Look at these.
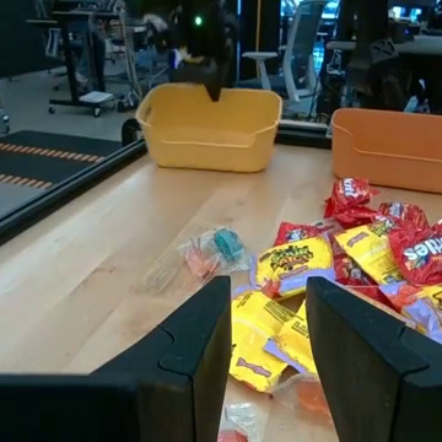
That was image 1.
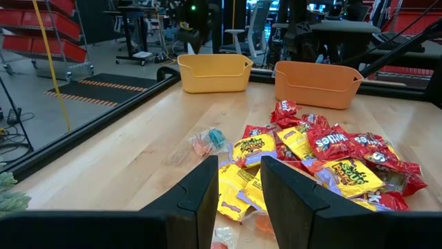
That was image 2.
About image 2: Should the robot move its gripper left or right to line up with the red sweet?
right
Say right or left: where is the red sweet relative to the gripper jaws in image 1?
right
